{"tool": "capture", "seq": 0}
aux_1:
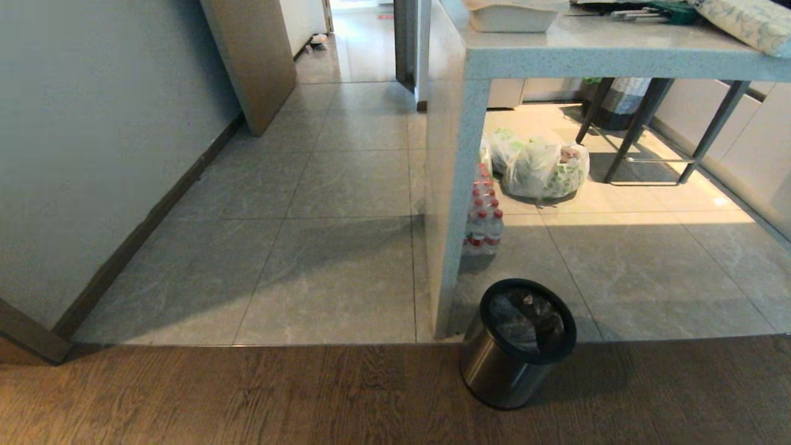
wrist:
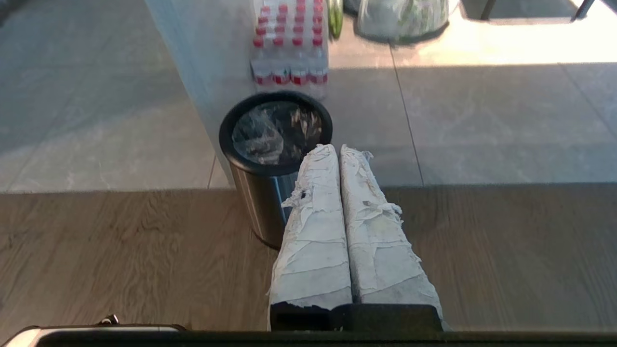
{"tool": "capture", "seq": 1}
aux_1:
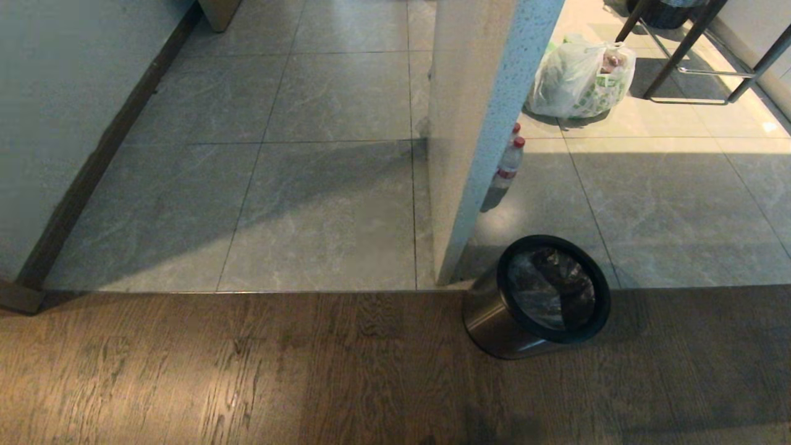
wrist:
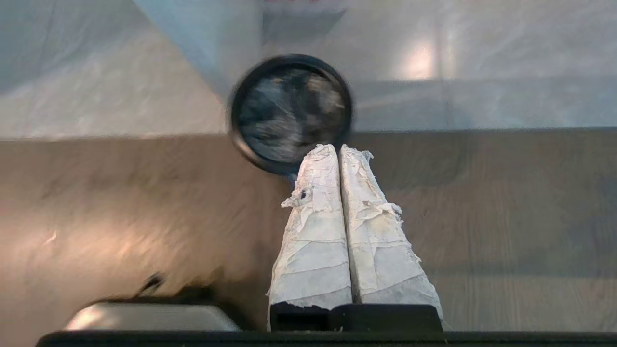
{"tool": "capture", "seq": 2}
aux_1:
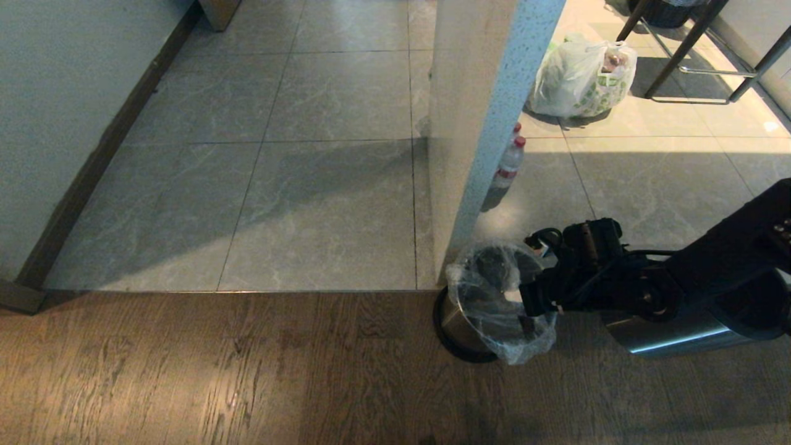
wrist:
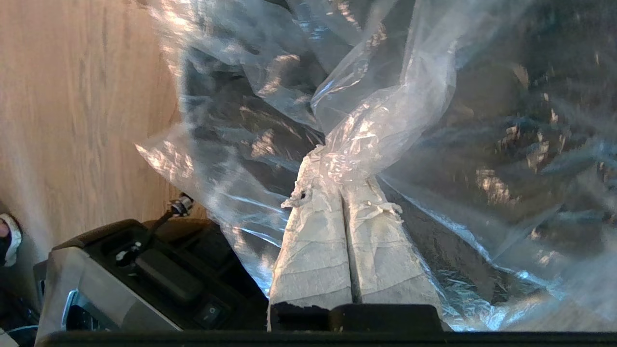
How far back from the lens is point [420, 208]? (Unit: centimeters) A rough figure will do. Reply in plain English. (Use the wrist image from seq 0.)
Roughly 84 centimeters from the viewpoint.

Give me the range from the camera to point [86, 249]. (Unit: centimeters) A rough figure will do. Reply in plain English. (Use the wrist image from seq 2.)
Point [86, 249] sits about 39 centimeters away.

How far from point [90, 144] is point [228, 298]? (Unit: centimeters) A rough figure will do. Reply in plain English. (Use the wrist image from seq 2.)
About 60 centimeters apart.

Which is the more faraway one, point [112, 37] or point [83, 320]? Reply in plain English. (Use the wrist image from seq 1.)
That's point [112, 37].

